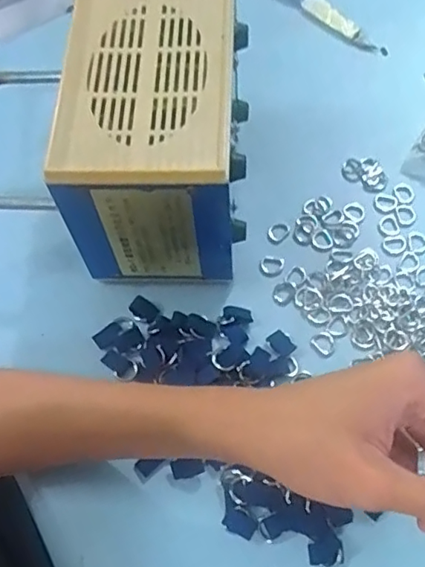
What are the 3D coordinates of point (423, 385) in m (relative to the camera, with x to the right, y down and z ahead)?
(0.099, 0.048, 0.253)

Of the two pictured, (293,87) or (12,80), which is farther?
(293,87)

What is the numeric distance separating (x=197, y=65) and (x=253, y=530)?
0.995 feet

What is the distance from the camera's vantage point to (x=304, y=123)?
50.9 centimetres

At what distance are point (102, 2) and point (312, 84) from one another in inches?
8.22

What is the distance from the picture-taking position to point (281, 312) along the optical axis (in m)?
0.418

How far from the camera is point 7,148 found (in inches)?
19.88

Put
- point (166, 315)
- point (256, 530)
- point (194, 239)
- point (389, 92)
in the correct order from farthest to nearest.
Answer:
1. point (389, 92)
2. point (166, 315)
3. point (194, 239)
4. point (256, 530)

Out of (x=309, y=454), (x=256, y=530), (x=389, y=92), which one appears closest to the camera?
(x=309, y=454)

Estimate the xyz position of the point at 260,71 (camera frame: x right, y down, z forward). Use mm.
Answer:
(44, -189, 539)

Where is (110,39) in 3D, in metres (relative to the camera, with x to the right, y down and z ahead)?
(-0.067, -0.157, 0.392)

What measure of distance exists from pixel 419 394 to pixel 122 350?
0.226m

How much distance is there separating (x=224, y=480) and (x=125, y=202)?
7.47 inches

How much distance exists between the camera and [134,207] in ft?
1.160

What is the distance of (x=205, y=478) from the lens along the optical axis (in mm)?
355

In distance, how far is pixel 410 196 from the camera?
466mm

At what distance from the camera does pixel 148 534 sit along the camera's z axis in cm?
34.0

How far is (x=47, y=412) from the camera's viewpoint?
1.024 feet

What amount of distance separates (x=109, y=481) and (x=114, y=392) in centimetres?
9.2

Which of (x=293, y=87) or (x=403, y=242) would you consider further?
(x=293, y=87)

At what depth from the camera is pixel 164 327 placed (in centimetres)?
41.0

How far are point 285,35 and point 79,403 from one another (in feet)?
1.391

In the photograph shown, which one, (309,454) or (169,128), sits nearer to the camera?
(309,454)
